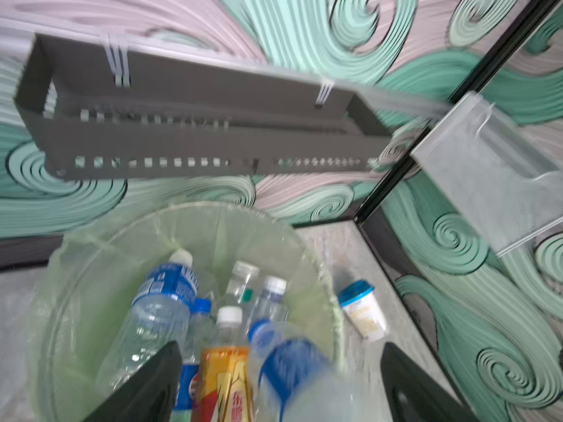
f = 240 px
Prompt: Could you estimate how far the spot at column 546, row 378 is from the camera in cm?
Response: 47.0 cm

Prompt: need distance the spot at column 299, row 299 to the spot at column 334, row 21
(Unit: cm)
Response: 36.5 cm

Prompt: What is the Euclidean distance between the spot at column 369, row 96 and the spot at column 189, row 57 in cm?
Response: 30.4 cm

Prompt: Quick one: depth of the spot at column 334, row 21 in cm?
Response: 34.0 cm

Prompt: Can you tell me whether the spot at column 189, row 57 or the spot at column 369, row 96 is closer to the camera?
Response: the spot at column 189, row 57

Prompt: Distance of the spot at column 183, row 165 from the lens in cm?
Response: 24.3 cm

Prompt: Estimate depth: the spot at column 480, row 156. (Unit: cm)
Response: 46.9 cm

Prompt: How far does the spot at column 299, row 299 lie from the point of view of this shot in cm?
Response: 31.5 cm

